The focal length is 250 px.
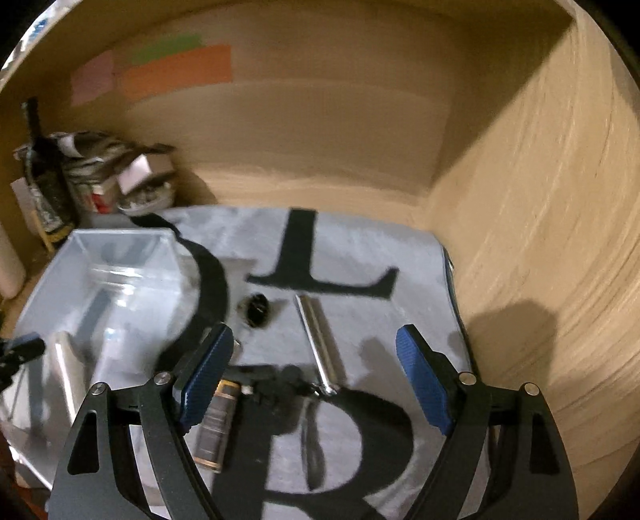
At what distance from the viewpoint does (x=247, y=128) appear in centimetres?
31.5

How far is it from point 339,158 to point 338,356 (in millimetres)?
274

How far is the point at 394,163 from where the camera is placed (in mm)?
335

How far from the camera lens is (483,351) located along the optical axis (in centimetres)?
19.0

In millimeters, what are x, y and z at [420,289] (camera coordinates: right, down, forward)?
(125, 27, 270)

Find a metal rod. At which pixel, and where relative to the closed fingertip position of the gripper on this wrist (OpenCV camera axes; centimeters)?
(318, 340), offset (0.3, 3.0, 8.4)

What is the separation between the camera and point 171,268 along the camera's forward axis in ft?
0.760

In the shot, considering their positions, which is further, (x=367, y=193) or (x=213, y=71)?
(x=367, y=193)

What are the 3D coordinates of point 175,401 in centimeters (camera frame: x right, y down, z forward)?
(-4.4, 4.3, 6.1)

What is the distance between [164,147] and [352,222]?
0.328 metres

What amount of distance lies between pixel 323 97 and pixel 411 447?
0.403 metres

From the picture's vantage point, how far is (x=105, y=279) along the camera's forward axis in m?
0.235

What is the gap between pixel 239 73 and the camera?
25.4 centimetres

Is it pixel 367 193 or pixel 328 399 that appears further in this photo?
pixel 367 193

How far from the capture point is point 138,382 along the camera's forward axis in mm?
165

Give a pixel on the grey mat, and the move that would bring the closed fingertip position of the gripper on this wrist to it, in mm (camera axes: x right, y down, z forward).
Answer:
[360,248], offset (58, -59, 181)

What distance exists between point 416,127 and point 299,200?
21.9 cm

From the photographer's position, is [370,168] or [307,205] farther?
[307,205]

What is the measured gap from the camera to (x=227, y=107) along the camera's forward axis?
0.954 ft
